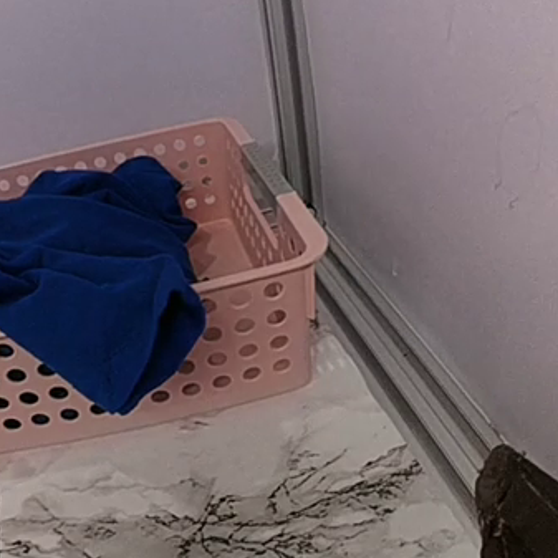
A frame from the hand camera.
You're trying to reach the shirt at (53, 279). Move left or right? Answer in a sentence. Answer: To grasp the shirt at (53, 279), the jaws have to slide left.
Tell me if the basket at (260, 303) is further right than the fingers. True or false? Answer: True
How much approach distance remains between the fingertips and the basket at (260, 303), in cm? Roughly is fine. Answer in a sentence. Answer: The approach depth from the fingertips to the basket at (260, 303) is about 13 cm.
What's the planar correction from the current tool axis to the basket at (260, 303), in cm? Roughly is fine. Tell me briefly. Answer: Move 1 cm to the right and 5 cm down.
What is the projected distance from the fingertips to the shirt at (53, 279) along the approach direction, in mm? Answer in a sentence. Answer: Looking down the gripper's axis, the fingertips are behind the shirt at (53, 279) by 121 mm.
